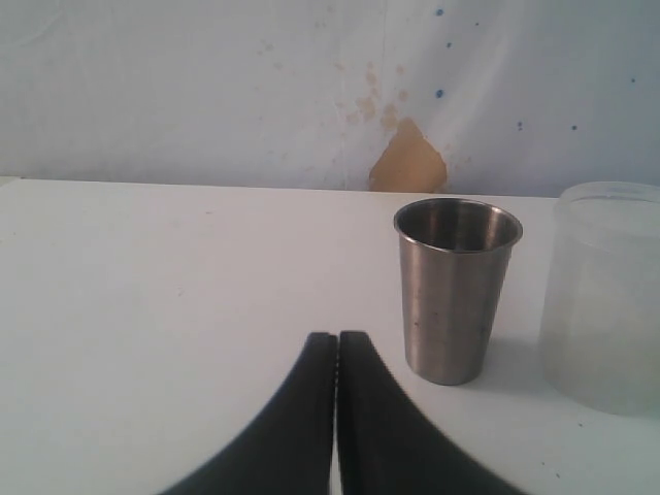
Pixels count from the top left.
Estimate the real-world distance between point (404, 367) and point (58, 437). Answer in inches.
Looks like 9.9in.

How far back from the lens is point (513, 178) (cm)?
Its depth is about 74.3cm.

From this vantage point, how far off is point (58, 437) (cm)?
I'd estimate 34.4cm.

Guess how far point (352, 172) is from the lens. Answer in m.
I'd say 0.761m.

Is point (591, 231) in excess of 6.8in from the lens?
Yes

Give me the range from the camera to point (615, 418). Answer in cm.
Around 35.5cm.

